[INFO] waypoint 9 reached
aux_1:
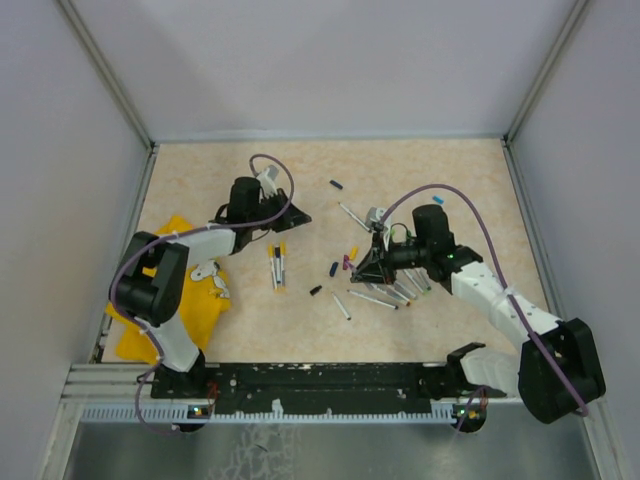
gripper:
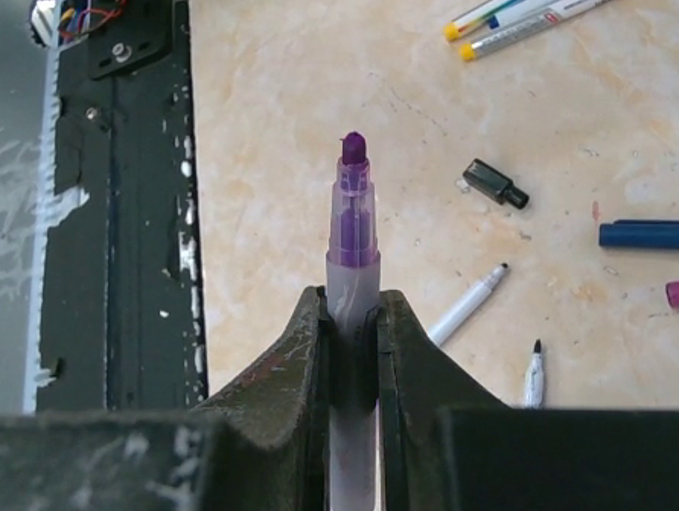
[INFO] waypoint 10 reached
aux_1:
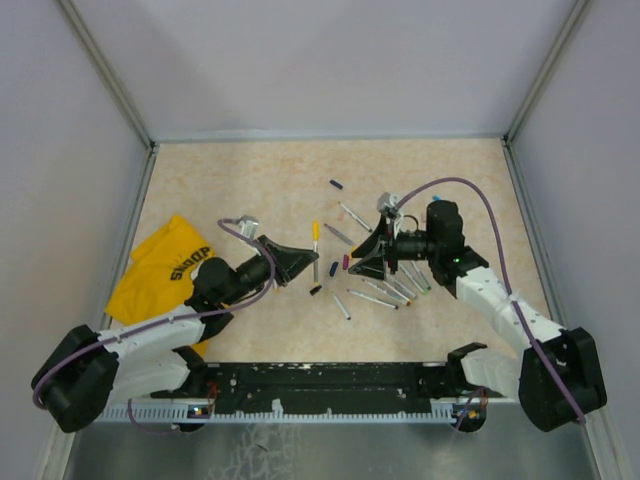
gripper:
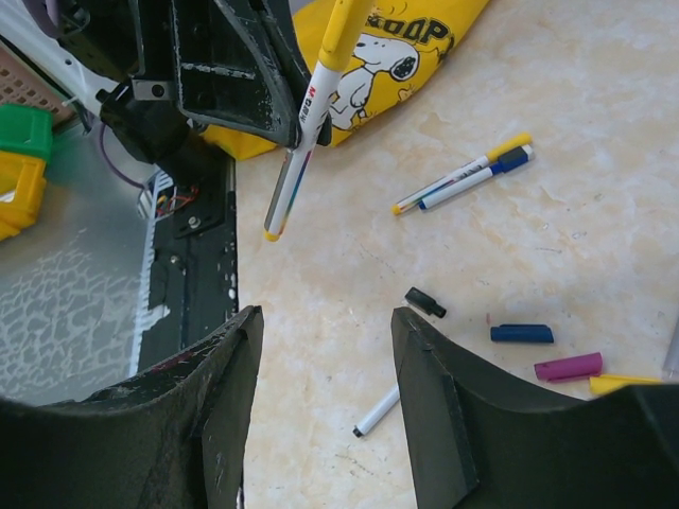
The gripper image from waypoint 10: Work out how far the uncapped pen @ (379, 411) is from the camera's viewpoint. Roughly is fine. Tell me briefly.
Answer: The uncapped pen @ (379, 411) appears at a camera distance of 0.31 m.
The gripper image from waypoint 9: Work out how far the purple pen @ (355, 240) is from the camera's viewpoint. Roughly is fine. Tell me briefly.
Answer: The distance between the lens and the purple pen @ (355, 240) is 0.12 m.
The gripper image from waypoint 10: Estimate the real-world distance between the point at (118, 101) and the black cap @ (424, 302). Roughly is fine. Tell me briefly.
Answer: The distance from the point at (118, 101) to the black cap @ (424, 302) is 0.36 m.
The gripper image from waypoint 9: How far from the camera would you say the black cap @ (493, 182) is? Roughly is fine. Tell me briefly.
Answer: The black cap @ (493, 182) sits 0.29 m from the camera.
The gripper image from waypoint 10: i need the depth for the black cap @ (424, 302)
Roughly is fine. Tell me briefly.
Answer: The black cap @ (424, 302) sits 0.33 m from the camera.
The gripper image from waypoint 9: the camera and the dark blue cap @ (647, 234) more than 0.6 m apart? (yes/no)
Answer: no
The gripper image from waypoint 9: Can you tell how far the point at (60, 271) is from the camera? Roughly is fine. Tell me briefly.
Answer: From the lens, the point at (60, 271) is about 0.40 m away.
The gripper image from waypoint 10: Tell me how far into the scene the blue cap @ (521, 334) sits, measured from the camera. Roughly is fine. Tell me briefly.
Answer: The depth of the blue cap @ (521, 334) is 0.30 m.
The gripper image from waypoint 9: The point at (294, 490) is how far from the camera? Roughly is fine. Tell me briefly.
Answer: Along the camera's viewing axis, the point at (294, 490) is 0.06 m out.
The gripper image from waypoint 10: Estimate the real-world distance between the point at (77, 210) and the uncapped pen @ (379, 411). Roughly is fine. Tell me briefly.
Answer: From the point at (77, 210) to the uncapped pen @ (379, 411) it is 0.56 m.
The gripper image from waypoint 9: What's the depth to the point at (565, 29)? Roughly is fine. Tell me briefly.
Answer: The distance between the lens and the point at (565, 29) is 0.31 m.
